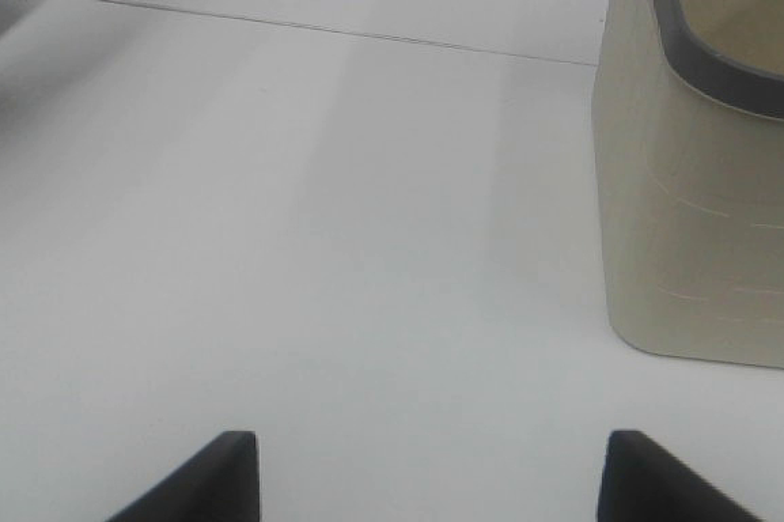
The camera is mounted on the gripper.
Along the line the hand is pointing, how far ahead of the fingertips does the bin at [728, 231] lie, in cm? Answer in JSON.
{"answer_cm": 23.8}

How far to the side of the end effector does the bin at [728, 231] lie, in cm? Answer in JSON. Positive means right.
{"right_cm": 15.9}

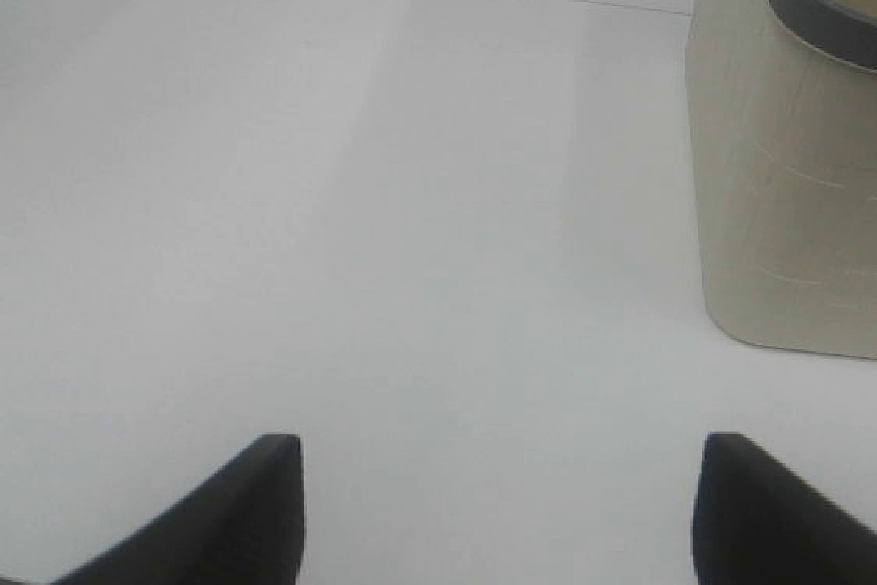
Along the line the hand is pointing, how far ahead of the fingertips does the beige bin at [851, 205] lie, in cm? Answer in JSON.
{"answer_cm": 23.7}

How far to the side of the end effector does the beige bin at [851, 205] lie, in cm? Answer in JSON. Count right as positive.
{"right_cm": 16.2}

